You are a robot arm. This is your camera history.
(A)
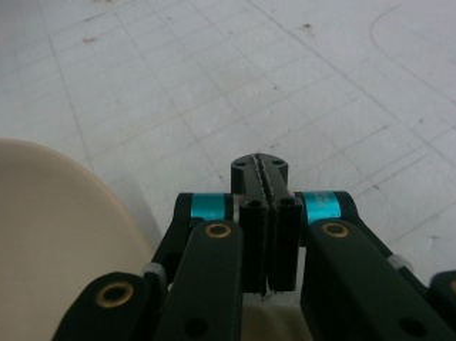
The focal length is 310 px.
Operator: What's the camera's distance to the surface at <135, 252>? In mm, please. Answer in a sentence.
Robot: Relative to the camera, the surface at <135, 252> sits at a depth of 95 millimeters.
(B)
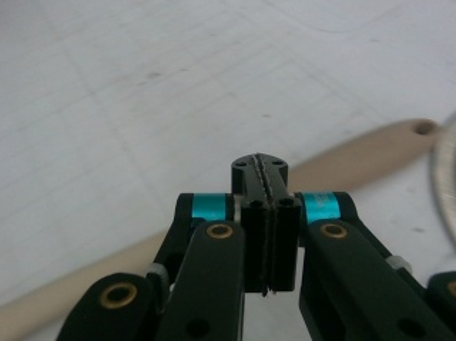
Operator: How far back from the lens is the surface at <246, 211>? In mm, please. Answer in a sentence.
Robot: From where the picture was taken, the surface at <246, 211> is about 73 millimeters away.
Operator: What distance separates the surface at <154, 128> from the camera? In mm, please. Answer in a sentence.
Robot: Relative to the camera, the surface at <154, 128> sits at a depth of 180 millimeters.
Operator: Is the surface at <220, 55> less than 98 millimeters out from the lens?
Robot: nope
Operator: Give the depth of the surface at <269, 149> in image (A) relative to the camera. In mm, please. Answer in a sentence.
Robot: The z-distance from the camera to the surface at <269, 149> in image (A) is 132 millimeters.
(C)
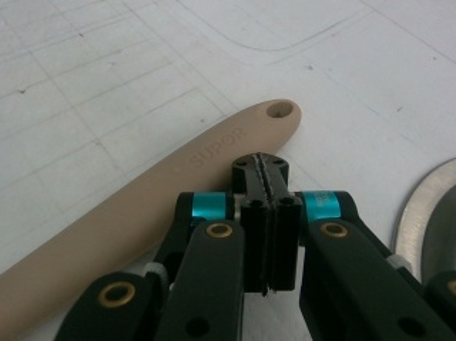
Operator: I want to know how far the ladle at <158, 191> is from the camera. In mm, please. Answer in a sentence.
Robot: Along the camera's viewing axis, the ladle at <158, 191> is 86 millimeters out.
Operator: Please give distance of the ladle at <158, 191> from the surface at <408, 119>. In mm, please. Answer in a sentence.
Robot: The estimated distance from the surface at <408, 119> to the ladle at <158, 191> is 119 millimeters.
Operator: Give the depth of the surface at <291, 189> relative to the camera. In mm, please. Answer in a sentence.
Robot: From the lens, the surface at <291, 189> is about 114 millimeters away.
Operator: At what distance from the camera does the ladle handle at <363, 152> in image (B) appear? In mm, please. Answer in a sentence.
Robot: The photo places the ladle handle at <363, 152> in image (B) at a depth of 157 millimeters.
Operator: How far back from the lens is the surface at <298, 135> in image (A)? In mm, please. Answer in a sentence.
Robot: Measured from the camera, the surface at <298, 135> in image (A) is 134 millimeters away.
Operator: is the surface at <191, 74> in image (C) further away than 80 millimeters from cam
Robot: yep
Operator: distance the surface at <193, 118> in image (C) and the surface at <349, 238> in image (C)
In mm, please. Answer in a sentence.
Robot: The real-world distance between the surface at <193, 118> in image (C) and the surface at <349, 238> in image (C) is approximately 82 millimeters.
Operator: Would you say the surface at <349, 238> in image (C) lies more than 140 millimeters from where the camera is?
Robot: nope
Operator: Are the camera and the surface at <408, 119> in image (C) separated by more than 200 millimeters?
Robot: nope
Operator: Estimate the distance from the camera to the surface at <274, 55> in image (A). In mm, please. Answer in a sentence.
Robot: The camera sees the surface at <274, 55> in image (A) at a depth of 166 millimeters.
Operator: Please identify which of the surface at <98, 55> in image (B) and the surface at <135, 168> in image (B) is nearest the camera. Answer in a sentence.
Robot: Between the surface at <98, 55> in image (B) and the surface at <135, 168> in image (B), the one more in the foreground is the surface at <135, 168> in image (B).
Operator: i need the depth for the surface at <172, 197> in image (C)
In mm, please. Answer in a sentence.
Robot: The estimated depth of the surface at <172, 197> in image (C) from the camera is 86 millimeters.
